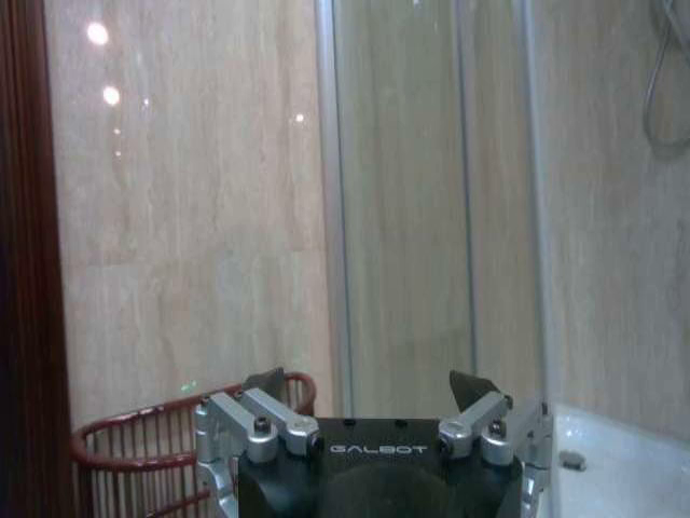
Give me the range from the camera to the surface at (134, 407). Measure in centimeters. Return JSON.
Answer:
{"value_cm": 61.9}
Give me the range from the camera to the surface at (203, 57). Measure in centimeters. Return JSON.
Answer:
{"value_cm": 68.0}
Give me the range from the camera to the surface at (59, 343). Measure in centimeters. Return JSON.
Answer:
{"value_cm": 55.5}
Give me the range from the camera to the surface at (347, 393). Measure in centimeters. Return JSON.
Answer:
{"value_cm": 79.6}
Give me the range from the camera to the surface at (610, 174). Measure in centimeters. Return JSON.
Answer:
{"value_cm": 104.5}
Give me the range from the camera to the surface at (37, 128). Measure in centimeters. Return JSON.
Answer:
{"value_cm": 55.0}
